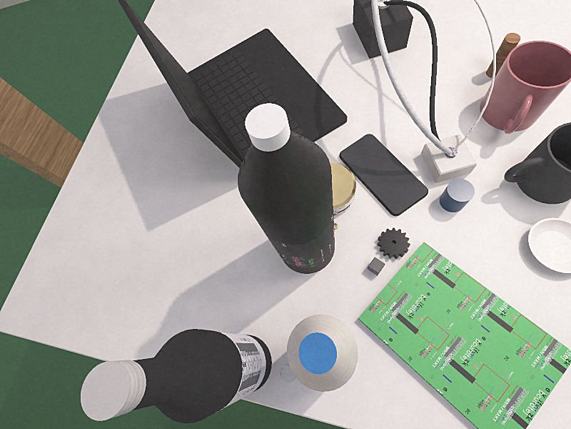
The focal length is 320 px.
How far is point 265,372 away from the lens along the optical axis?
0.415m

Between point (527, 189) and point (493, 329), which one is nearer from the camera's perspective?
point (493, 329)

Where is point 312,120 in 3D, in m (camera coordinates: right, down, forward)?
(0.050, -0.171, 0.583)

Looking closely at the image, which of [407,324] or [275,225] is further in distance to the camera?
[407,324]

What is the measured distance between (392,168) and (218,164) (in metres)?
0.308

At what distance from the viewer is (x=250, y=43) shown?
68.3 cm

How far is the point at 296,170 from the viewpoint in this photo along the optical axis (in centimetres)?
25.3

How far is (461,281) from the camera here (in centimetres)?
44.4

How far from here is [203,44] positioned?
2.368ft

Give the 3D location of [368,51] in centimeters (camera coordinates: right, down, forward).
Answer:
(16.1, -31.6, 62.1)

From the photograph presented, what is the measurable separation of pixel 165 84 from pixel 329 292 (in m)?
0.558

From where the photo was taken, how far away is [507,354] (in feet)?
1.326

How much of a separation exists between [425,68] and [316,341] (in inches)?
22.24

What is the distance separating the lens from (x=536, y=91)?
0.448 metres

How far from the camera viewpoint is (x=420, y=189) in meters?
0.506

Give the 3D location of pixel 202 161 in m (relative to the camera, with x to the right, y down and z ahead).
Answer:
(-0.156, -0.100, 0.602)

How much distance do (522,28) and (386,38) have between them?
0.848 feet

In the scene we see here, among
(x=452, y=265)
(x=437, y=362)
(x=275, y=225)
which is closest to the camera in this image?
(x=275, y=225)

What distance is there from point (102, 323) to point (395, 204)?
504mm

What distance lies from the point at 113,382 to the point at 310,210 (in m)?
0.183

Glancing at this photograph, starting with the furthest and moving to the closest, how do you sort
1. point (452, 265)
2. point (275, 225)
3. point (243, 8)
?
point (243, 8), point (452, 265), point (275, 225)

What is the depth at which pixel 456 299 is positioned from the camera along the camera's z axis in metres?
0.437
